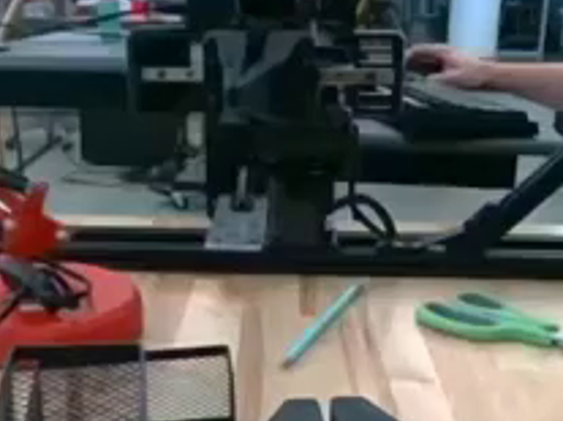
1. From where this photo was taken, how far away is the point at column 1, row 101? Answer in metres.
1.19 metres.
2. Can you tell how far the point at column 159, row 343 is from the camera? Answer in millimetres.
611 millimetres.
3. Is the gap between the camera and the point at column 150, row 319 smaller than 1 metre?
Yes.
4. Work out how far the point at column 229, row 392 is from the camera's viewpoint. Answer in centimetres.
46 centimetres.
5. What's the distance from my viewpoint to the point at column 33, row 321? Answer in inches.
23 inches.
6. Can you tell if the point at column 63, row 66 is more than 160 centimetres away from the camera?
No.
